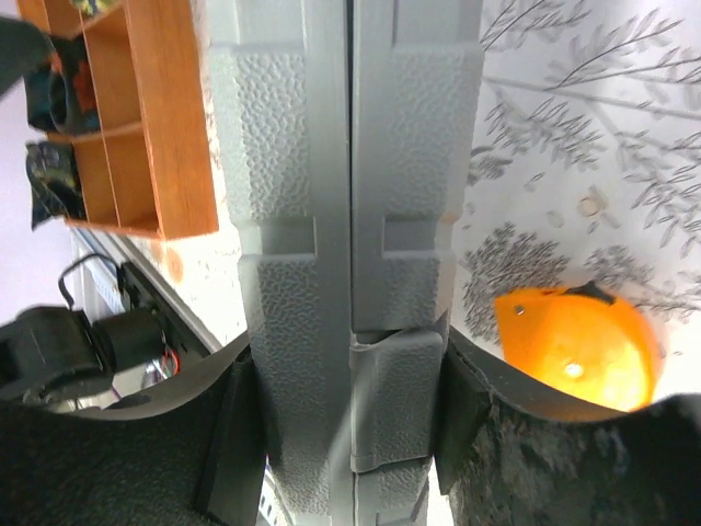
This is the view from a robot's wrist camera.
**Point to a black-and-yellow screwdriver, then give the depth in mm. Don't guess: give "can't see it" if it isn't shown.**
can't see it

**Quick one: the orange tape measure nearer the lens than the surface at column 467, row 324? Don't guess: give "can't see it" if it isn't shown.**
yes

